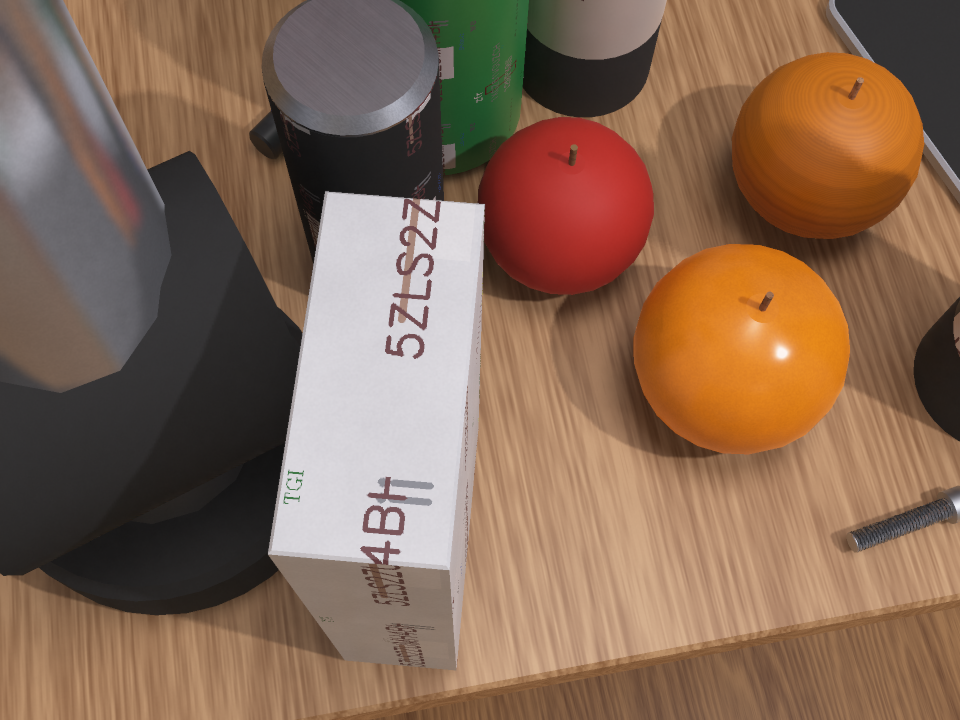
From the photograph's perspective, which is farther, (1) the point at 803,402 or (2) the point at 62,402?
(1) the point at 803,402

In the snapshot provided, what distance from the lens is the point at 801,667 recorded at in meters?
1.161

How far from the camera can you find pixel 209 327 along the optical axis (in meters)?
0.308

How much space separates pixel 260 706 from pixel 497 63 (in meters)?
0.244

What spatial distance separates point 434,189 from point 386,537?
17.2 cm

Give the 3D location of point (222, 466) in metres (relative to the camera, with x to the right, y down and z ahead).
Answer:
(-0.076, 0.031, 0.338)

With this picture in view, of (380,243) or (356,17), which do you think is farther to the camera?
(356,17)

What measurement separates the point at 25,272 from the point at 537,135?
20.6 cm

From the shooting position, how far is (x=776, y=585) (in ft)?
1.363

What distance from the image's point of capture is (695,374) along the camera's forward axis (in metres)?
0.383

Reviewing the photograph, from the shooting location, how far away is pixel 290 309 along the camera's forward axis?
455mm

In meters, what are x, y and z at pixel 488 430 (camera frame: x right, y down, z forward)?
(0.003, 0.027, 0.437)

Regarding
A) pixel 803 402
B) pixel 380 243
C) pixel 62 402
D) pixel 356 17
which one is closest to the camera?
pixel 380 243

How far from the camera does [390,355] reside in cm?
26.4

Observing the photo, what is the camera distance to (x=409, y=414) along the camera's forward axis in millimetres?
259

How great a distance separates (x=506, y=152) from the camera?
42.2 centimetres

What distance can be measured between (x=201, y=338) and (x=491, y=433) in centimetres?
15.5
